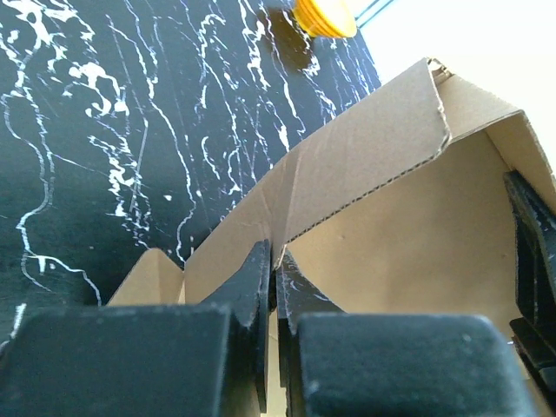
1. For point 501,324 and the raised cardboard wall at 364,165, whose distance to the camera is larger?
point 501,324
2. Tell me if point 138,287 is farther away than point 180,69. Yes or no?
no
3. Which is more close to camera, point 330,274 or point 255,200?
point 255,200
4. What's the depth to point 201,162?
275 mm
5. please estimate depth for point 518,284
184 mm
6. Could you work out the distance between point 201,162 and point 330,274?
139 mm
